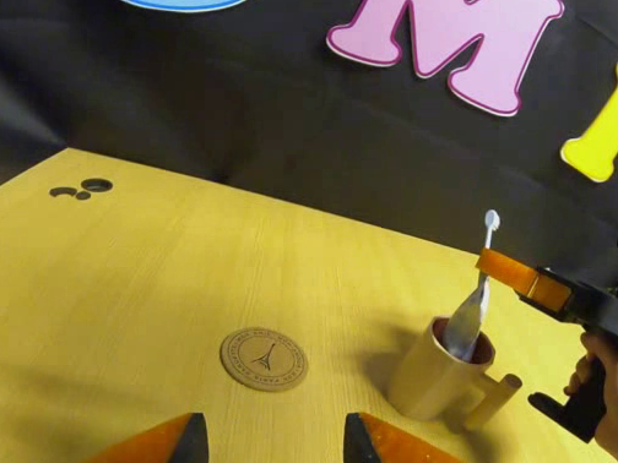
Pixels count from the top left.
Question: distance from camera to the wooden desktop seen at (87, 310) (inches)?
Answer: ~13.4 in

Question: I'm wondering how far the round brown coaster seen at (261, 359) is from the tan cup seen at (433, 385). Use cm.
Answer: ~17.0 cm

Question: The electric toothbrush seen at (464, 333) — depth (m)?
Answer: ~0.333 m

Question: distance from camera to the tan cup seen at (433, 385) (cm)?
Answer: ~32.9 cm

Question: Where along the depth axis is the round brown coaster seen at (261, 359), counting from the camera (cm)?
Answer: ~36.7 cm

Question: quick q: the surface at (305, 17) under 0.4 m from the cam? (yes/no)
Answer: no

